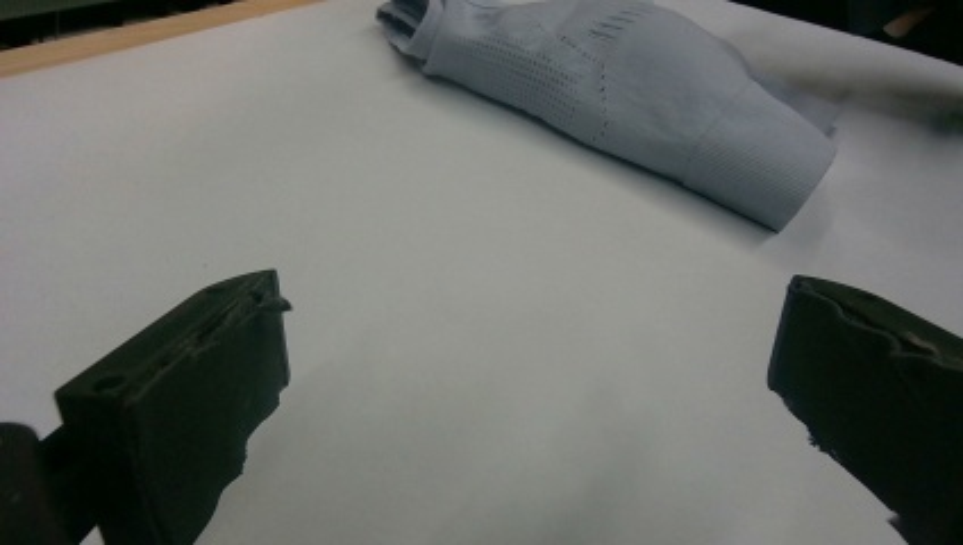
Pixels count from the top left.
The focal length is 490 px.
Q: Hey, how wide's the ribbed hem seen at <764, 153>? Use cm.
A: 5.5 cm
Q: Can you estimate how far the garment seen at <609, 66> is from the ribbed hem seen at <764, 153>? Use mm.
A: 93 mm
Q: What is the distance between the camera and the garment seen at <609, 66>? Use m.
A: 0.271 m
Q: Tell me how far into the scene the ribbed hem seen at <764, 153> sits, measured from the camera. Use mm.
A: 236 mm
